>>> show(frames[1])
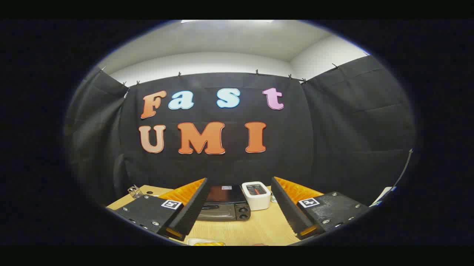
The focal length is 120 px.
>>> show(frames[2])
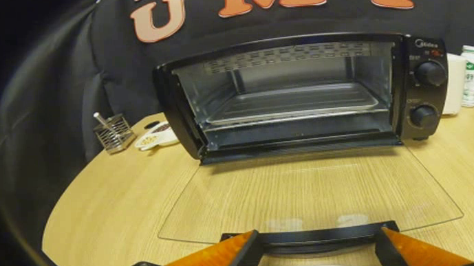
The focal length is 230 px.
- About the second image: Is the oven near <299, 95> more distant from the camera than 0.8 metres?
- No.
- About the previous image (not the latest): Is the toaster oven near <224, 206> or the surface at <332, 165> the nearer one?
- The toaster oven near <224, 206>.
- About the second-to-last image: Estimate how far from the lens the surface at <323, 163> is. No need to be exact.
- Roughly 0.91 metres.
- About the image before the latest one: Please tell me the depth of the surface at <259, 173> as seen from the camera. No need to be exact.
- Roughly 1.00 metres.
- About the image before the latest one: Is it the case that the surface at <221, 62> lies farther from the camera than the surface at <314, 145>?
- Yes.
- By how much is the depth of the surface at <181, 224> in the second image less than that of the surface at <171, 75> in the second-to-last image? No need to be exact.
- 0.91 metres.
